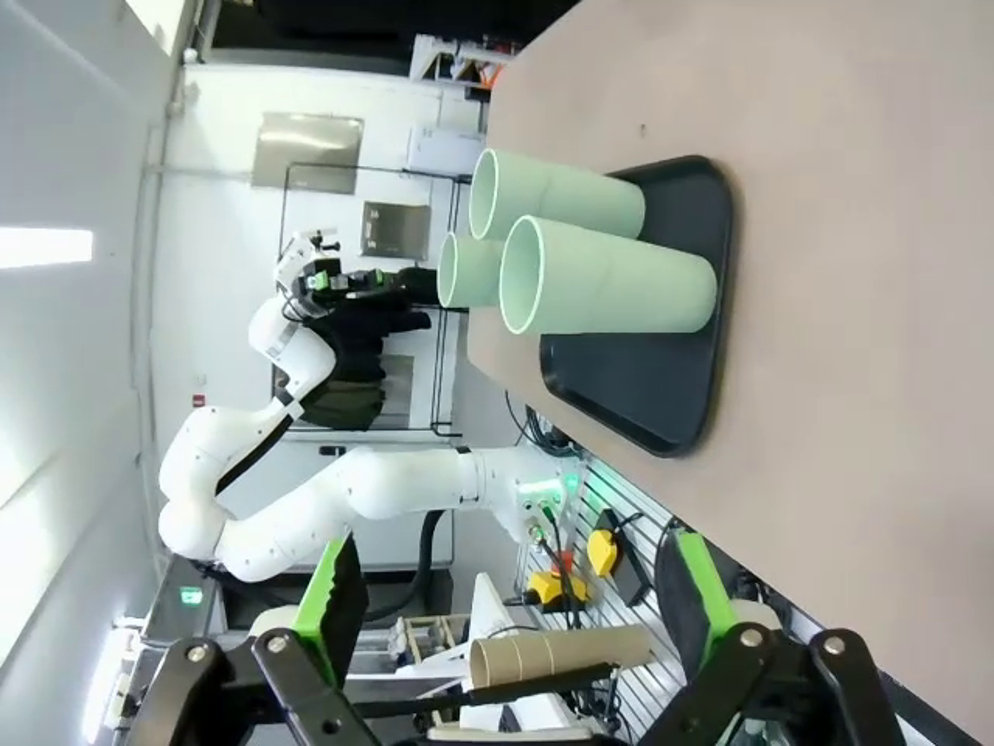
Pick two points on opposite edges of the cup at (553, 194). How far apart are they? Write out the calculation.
Physical span ≈ 17.0 cm
Edge pixels: (471, 194), (642, 194)
Span in pixels = 642 − 471 = 171 px
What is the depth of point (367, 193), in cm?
401.2
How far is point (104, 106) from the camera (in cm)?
235.5
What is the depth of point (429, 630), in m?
3.585
